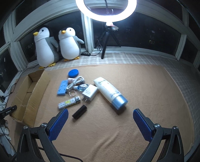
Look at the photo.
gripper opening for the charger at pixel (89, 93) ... 3.9 centimetres
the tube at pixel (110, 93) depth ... 23.3 centimetres
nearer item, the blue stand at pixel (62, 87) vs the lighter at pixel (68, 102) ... the lighter
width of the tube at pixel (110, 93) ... 4.6 centimetres
